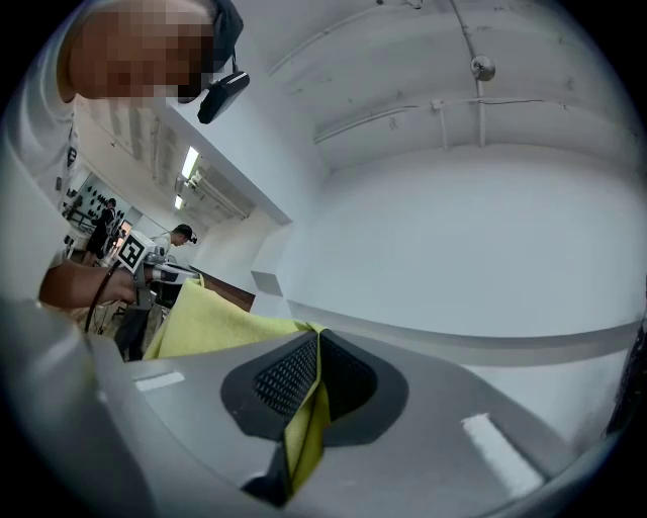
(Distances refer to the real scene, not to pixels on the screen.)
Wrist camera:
| straight-line distance the spot at pixel (235, 260) to the spot at pixel (233, 241) | 2.5 ft |
| straight-line distance the spot at pixel (320, 183) to the spot at pixel (267, 176) | 2.4 ft |
| straight-line distance the spot at pixel (198, 260) to the spot at pixel (214, 139) | 15.8 ft |
| the spot at pixel (267, 176) range from camera | 3.8 ft |
| depth order the spot at pixel (235, 260) vs the spot at pixel (214, 139) - farther | the spot at pixel (235, 260) |
| the spot at pixel (233, 241) vs the spot at pixel (320, 183) nearer | the spot at pixel (320, 183) |
